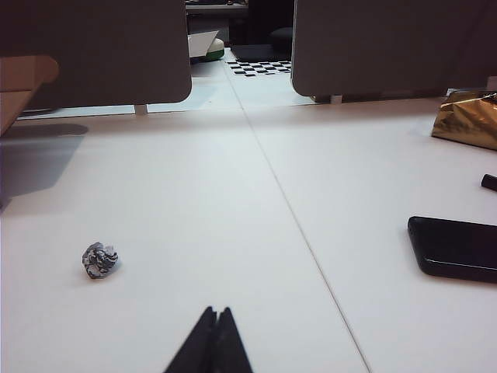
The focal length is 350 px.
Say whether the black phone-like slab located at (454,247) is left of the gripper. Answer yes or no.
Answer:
no
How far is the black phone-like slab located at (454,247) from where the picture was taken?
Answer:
33.2 cm
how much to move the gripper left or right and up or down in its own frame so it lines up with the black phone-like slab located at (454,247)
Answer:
right 19.3 cm / down 14.1 cm
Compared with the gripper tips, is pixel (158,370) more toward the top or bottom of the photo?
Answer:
bottom
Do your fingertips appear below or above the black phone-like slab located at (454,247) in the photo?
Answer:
below
